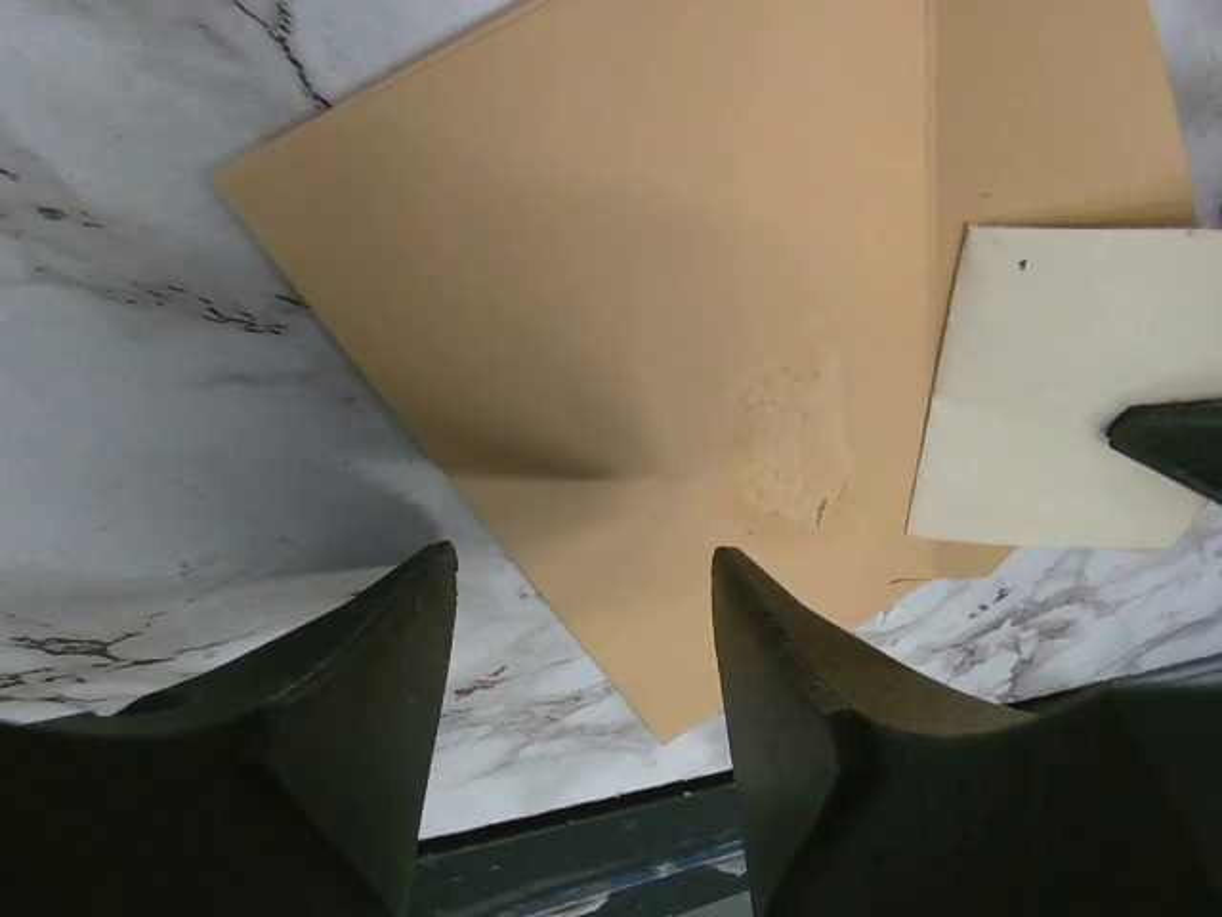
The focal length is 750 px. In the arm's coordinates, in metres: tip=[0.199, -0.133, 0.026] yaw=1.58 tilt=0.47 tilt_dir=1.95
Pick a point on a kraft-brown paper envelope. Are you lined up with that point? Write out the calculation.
Kraft-brown paper envelope: at (631, 247)
Where the gripper would land: (552, 510)
Error right in the picture ≈ 0.018 m
Error up in the picture ≈ 0.057 m
Picture right, in the arm's axes = (cos(yaw), sin(yaw)) = (cos(1.58), sin(1.58)) = (-0.009, 1.000)
Picture up, in the arm's axes = (-sin(yaw), cos(yaw)) = (-1.000, -0.009)
Move = error right × picture right + error up × picture up = 0.018 × (-0.009, 1.000) + 0.057 × (-1.000, -0.009) = (-0.057, 0.017) m
New position = tip + move = (0.199, -0.133) + (-0.057, 0.017) = (0.142, -0.116) m
Distance to move = √((-0.057)² + 0.017²) = 0.059 m
Lined up (within 0.02 m)? 0.059 ≥ 0.02, so no
